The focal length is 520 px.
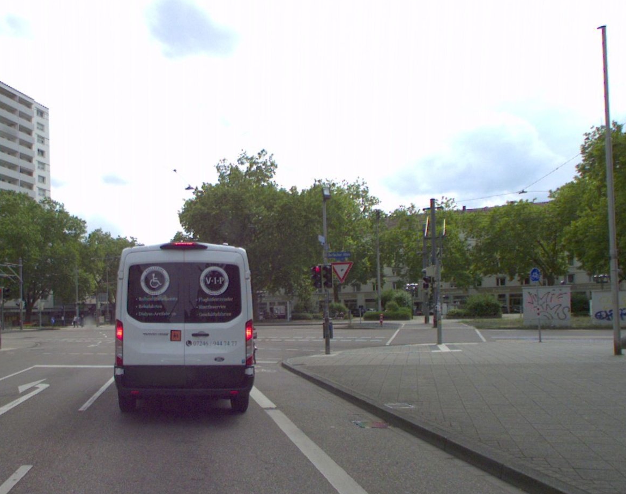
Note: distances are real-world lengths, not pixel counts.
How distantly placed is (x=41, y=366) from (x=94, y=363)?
1699 mm

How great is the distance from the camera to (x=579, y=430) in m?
6.46

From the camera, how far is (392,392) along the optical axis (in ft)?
30.4

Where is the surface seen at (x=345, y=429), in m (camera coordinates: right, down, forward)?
(0.38, 2.38, 6.96)

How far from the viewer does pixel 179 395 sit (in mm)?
7726

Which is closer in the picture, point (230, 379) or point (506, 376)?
point (230, 379)

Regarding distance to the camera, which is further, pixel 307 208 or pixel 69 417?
pixel 307 208

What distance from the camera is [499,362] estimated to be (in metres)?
13.5

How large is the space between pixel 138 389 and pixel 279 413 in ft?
7.26

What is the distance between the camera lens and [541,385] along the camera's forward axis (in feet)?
31.7

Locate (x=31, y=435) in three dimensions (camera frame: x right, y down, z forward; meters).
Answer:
(-3.46, 2.29, 5.61)

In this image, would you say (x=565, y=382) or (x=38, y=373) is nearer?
(x=565, y=382)

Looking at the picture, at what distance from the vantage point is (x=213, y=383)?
6.86m

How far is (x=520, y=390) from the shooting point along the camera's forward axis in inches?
363

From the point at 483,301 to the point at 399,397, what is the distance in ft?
168

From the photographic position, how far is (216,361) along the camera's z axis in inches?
274

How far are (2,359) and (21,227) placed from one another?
59358 mm

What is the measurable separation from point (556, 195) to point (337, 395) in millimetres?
79029

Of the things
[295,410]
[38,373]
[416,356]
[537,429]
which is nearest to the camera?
[537,429]

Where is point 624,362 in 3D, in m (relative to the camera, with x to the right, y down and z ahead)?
(6.16, 2.48, 12.70)

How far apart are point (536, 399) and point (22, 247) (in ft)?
245

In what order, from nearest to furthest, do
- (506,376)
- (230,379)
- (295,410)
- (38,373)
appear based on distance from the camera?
(230,379) → (295,410) → (506,376) → (38,373)

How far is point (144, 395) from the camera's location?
6.97 meters
